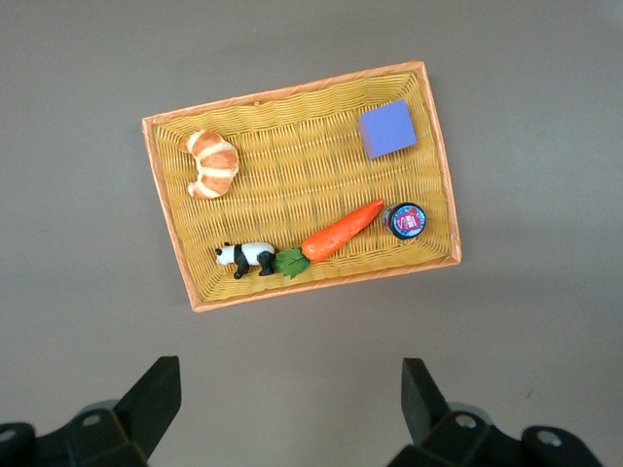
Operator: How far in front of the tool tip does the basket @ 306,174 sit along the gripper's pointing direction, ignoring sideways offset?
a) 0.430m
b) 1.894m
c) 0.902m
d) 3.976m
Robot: a
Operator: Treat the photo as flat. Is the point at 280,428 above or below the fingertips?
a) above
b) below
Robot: b
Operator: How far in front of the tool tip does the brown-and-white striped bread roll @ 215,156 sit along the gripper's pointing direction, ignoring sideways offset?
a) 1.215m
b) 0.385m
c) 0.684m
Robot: b
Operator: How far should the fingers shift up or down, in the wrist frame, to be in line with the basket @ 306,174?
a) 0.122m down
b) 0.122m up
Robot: b
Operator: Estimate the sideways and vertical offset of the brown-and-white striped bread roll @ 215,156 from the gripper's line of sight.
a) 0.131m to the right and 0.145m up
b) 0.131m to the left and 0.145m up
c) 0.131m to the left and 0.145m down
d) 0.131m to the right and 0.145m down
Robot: b
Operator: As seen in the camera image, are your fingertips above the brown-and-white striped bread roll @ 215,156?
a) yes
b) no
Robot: b
